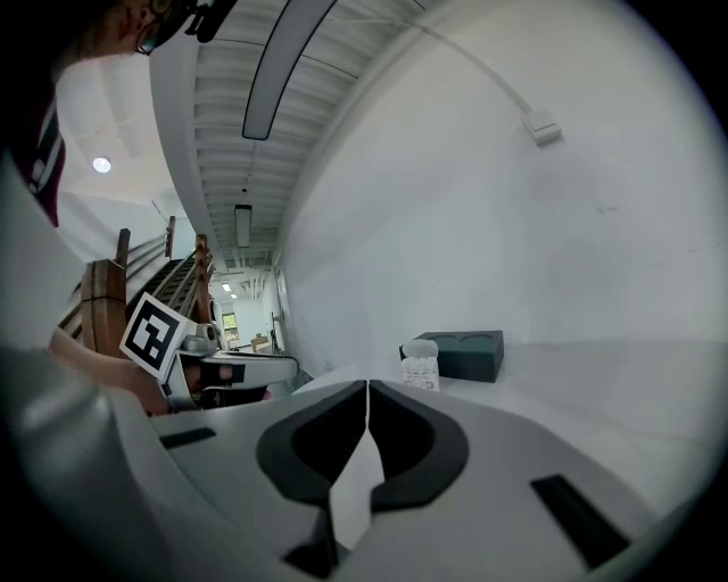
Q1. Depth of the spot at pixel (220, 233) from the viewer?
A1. 90.3in.

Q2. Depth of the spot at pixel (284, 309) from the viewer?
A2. 111.1in.

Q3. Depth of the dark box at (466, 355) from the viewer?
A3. 12.7in.

